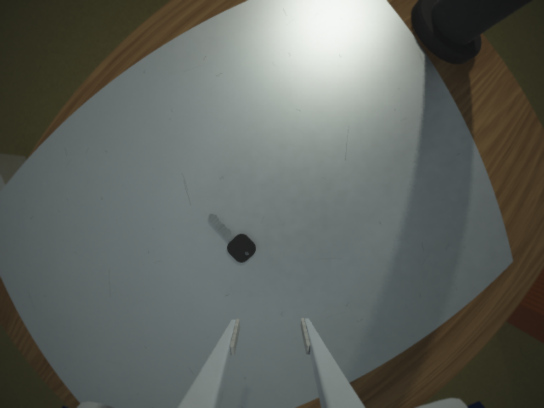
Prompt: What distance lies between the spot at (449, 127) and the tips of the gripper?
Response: 253 millimetres.

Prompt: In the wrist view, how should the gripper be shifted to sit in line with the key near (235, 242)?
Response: 30 millimetres to the left / 16 millimetres up.

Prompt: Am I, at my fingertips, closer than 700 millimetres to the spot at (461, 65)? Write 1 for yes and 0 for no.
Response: 1

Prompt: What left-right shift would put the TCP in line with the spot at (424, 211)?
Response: 150 millimetres to the right.

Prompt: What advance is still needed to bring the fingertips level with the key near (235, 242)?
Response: 108 millimetres.

